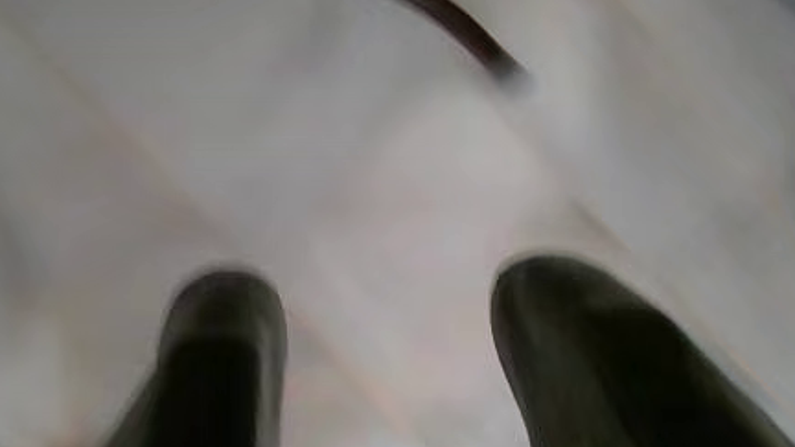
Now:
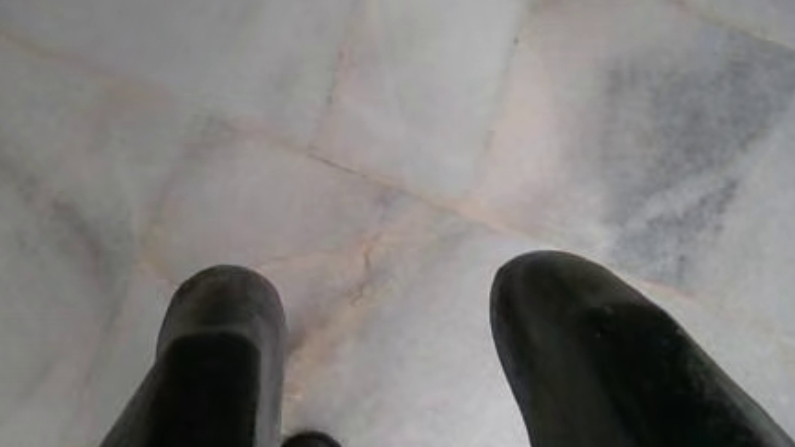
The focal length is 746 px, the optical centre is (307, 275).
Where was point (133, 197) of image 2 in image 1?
[73, 240]
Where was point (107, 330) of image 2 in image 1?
out of view
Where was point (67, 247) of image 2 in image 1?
out of view
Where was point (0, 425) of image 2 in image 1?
out of view
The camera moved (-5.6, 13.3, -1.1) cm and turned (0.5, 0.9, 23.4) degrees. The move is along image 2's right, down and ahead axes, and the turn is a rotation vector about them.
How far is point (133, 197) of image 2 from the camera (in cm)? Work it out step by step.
Same point in image 1: (73, 240)
Lens distortion: small
Without the rotation = (73, 240) rotated by (-0.5, -0.9, -23.4) degrees = (67, 345)
Parallax in y = 345 - 197 = 148 px
Pixels from centre = 345 - 275 = 70 px
Depth = (focal length * move down - pixels from centre * move ahead) / parallax = (746 * 13.3 - 70 * (-1.1)) / 148 = (9921.8 - (-77)) / 148 = 9998.8 / 148 = 67.6 cm
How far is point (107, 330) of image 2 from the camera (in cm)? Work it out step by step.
Same point in image 1: out of view, so can't triangulate
Estimated depth: about 66.6 cm
